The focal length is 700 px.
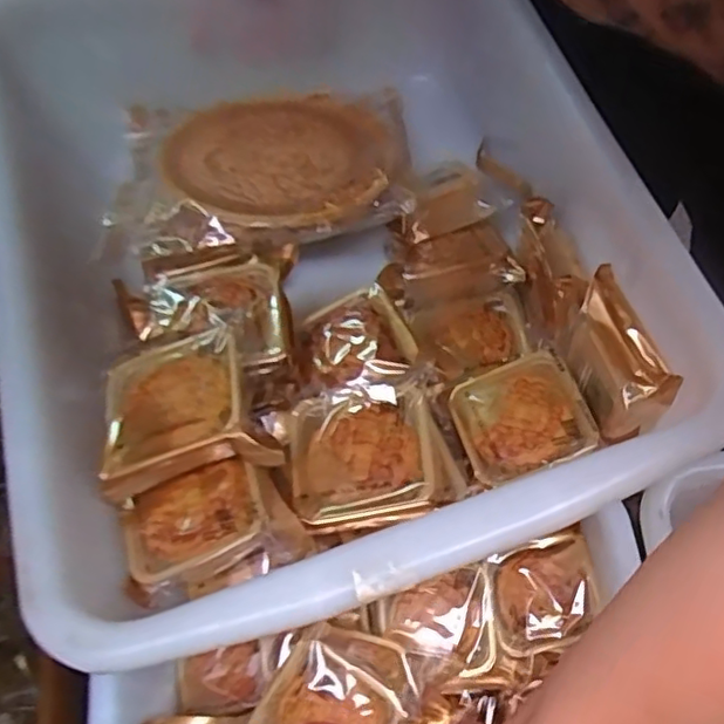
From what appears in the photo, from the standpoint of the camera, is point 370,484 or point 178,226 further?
point 178,226

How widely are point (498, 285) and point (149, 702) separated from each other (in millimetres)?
376

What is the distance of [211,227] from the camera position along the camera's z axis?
21.44 inches

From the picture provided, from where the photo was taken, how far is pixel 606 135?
43.0 centimetres

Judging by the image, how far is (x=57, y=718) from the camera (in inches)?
22.43

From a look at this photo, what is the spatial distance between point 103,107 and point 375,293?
27.6cm

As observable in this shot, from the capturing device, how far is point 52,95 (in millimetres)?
576

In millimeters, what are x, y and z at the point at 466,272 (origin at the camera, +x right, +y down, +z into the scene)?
(82, -65, 537)

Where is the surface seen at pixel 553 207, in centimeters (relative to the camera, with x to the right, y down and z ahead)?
(13.1, -10.2, 47.8)

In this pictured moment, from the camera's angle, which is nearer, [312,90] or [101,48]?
[101,48]

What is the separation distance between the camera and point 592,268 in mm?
443

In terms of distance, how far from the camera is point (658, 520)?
45.0 centimetres

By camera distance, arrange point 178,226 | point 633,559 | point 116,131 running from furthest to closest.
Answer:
point 116,131, point 178,226, point 633,559

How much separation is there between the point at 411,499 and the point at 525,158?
28.2 cm

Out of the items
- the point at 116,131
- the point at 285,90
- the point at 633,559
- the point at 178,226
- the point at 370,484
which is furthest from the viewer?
the point at 285,90

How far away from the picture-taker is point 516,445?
417 mm

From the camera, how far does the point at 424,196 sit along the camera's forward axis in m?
0.550

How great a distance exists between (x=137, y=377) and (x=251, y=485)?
0.304ft

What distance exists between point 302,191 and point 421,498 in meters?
0.291

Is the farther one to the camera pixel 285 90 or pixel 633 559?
pixel 285 90

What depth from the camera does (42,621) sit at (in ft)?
1.083

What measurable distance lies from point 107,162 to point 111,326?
155 millimetres

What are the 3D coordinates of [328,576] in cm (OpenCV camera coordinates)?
(-1.4, 9.9, 31.6)
